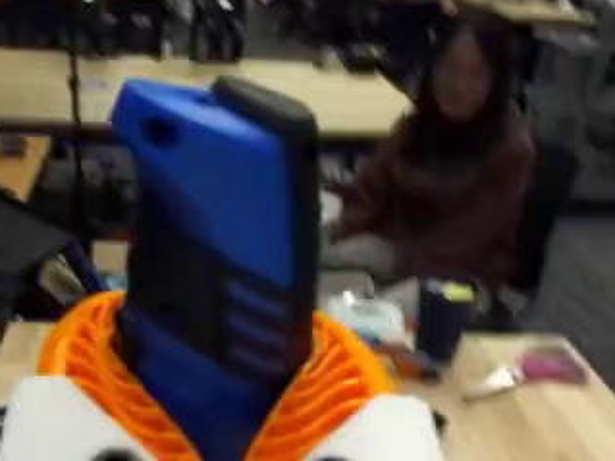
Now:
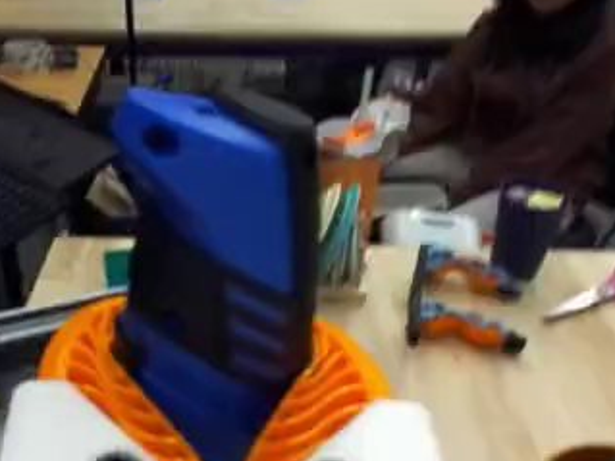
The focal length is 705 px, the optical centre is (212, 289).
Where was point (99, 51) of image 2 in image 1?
[45, 139]
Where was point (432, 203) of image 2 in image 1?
[361, 290]
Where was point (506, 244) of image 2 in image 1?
[426, 330]
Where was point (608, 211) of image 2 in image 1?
[521, 293]
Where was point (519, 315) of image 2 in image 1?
[441, 396]
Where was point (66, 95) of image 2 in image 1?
[15, 182]
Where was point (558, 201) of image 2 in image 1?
[469, 292]
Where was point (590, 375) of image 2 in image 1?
[504, 450]
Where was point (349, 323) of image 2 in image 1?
hidden
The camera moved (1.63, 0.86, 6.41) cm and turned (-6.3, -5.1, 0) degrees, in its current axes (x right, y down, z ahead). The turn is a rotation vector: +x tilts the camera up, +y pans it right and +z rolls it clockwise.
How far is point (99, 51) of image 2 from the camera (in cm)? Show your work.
Match in image 1: (45, 139)
Lens distortion: small
Corrected for the turn = (45, 139) rotated by (6.3, 5.1, 0) degrees = (106, 59)
Parallax in y = 59 - 51 = 8 px, too small to triangulate
Depth by eye ≈ 199.4 cm
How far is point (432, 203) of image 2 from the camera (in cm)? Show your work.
Match in image 1: (361, 290)
Lens distortion: small
Corrected for the turn = (361, 290) rotated by (6.3, 5.1, 0) degrees = (429, 211)
Parallax in y = 211 - 203 = 8 px, too small to triangulate
Depth by eye ≈ 114.5 cm
